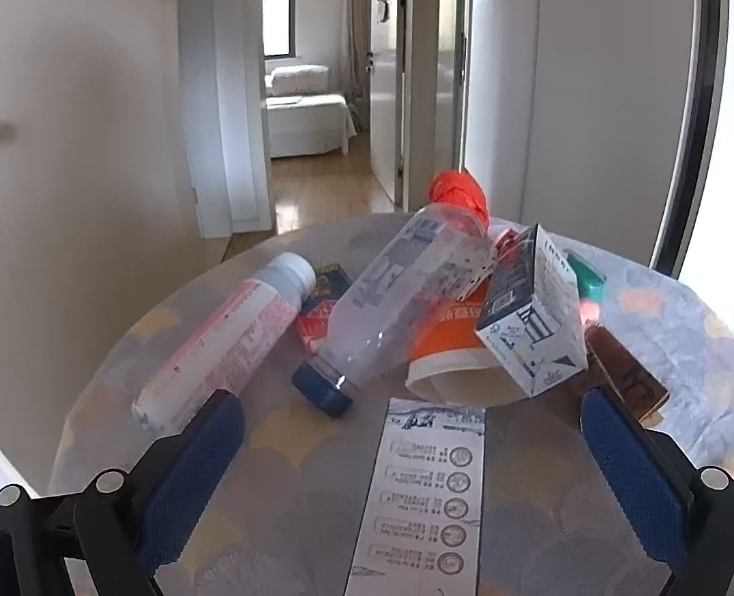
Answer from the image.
is the red crumpled bag at (457,190) closer than 90 centimeters to the camera
Answer:
Yes
how far is the open doorway at (331,64) from the brown wrapper at (628,380) in real life
Answer:
It's about 508.3 centimeters.
Estimate the camera's range to the blue cap at (325,389).
Answer:
It's roughly 23.9 centimeters from the lens.
How far is the small tilted carton at (536,329) from where the picture was taken?
Answer:
About 19.5 centimeters from the camera.
Depth to the flat white carton at (416,519), please.
Answer:
About 16.6 centimeters from the camera.
